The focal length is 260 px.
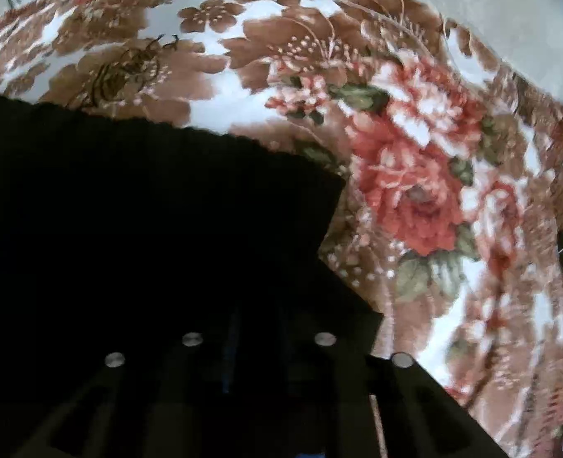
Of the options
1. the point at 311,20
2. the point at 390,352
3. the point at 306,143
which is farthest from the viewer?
the point at 311,20

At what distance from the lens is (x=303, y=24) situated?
232 millimetres

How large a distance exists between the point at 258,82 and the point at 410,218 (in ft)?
0.554

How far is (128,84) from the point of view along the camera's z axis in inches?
6.97

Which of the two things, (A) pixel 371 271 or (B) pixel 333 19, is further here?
(B) pixel 333 19

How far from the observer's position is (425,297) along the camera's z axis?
0.524ft

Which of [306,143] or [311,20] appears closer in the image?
[306,143]

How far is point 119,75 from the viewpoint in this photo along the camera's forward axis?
18.0cm

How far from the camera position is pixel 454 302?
164 mm

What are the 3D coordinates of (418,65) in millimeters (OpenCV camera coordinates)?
(174, -201, 235)

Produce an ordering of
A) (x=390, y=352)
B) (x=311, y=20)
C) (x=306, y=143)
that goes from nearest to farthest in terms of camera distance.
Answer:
(x=390, y=352) < (x=306, y=143) < (x=311, y=20)

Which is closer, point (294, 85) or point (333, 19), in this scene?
point (294, 85)

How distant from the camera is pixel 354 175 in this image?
7.19 inches

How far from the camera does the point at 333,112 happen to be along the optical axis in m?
0.202

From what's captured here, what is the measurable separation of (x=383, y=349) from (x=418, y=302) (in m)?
0.043

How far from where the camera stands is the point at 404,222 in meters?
0.178

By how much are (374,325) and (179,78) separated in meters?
0.247

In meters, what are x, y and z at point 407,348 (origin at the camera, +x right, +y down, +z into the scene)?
(0.086, 0.079, 0.143)

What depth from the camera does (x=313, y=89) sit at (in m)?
0.203

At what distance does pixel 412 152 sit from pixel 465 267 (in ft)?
0.376

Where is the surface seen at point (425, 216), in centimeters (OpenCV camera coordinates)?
(11.9, -1.0, 18.6)

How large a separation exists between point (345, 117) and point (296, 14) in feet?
0.576

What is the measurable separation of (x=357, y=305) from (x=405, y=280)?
0.049 m
